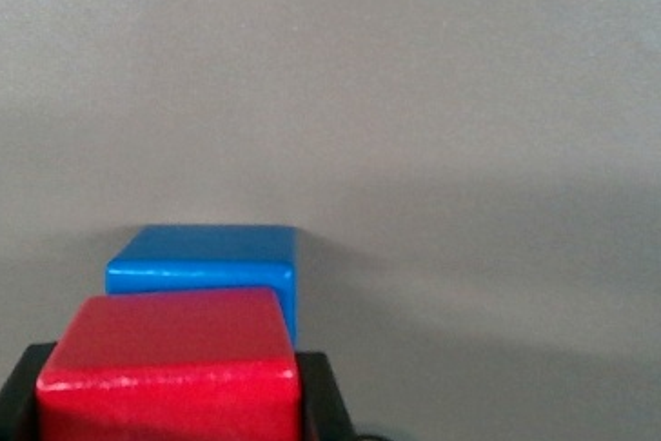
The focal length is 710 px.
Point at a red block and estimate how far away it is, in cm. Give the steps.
Position in the image: (171, 392)
Endpoints: (40, 434), (298, 424)
Size in the image = √((298 − 40)² + (434 − 424)²) = 258 px
Actual size ≈ 4.8 cm
Distance from the camera = focal length × actual size / size in the image = 710 × 4.8 / 258 = 13.2 cm
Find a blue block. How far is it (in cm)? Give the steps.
Position in the image: (166, 256)
Endpoints: (106, 283), (295, 283)
Size in the image = 295 − 106 = 189 px
Actual size ≈ 4.9 cm
Distance from the camera = focal length × actual size / size in the image = 710 × 4.9 / 189 = 18.4 cm
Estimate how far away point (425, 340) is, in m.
0.226
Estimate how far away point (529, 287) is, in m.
0.222
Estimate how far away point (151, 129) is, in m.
0.230
